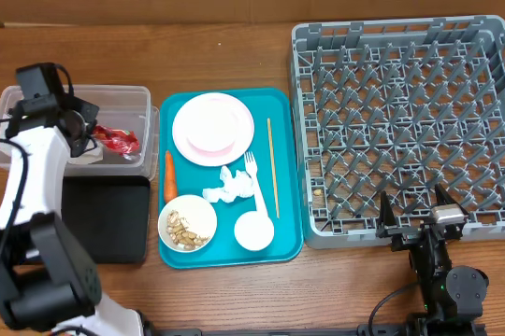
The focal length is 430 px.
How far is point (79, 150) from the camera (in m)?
0.772
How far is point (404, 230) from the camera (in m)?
0.689
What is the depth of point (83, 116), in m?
0.765
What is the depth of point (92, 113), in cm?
76.8
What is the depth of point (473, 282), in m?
0.591
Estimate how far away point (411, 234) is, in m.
0.685
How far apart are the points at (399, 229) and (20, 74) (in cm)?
62.8
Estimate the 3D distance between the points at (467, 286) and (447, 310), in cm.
5.1
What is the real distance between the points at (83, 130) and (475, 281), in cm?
66.0
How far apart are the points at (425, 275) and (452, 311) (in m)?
0.083
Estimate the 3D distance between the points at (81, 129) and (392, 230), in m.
0.544
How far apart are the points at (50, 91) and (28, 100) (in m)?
0.033
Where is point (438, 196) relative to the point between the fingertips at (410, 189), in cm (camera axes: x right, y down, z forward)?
5.0, 1.3, 0.1
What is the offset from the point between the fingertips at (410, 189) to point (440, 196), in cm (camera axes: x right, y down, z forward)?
5.1, 1.3, -0.4
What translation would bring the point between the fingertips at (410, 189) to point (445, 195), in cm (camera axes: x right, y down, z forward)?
5.1, 1.0, -2.7
